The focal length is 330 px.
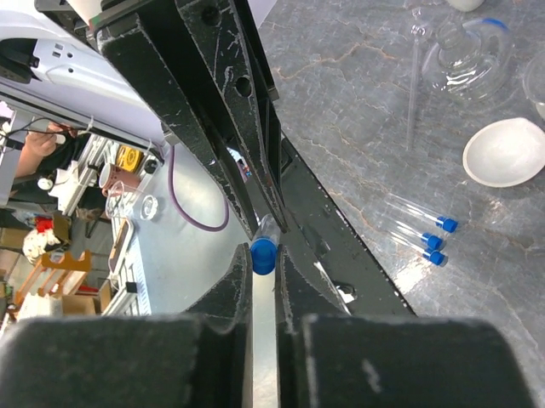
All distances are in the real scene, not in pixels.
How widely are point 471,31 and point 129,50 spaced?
1.064ft

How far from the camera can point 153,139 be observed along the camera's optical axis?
84.5cm

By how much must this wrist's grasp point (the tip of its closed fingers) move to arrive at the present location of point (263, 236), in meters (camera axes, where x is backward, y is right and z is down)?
(0.003, -0.001, -0.007)

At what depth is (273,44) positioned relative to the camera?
0.633 m

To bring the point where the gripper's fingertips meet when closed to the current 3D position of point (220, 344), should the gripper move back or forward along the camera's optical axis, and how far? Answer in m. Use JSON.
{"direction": "back", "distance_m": 0.105}

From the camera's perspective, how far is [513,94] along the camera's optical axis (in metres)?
0.325

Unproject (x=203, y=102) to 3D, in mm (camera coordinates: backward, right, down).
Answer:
(-175, -36, -54)

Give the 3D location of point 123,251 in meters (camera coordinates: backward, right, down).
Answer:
(-0.872, -0.387, 0.122)

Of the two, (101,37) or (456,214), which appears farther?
(456,214)

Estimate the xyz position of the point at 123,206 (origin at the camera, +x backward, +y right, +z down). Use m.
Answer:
(-0.944, -0.421, 0.004)

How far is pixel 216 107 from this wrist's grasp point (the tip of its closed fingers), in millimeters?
84

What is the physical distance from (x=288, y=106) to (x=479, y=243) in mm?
361

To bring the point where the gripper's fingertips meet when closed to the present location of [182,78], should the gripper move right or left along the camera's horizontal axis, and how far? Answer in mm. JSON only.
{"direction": "left", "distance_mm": 41}

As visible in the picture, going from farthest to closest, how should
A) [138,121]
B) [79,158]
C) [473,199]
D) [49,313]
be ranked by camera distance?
[49,313], [79,158], [138,121], [473,199]

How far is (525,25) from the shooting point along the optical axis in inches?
13.08

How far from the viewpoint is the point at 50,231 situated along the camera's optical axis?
4.050 meters

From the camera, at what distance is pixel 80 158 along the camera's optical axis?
52.95 inches

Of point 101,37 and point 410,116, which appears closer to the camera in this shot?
point 101,37

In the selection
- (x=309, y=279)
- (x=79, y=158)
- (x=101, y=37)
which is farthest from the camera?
(x=79, y=158)

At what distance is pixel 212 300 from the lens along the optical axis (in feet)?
0.278

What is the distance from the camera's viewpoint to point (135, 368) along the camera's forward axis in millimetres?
31

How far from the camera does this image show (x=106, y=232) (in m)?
3.082

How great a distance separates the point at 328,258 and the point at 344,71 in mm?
275

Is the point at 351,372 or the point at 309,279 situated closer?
the point at 351,372

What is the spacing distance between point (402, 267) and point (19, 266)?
5.233 metres

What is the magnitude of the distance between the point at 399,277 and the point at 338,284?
7.8 cm

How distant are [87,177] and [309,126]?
41.74 inches
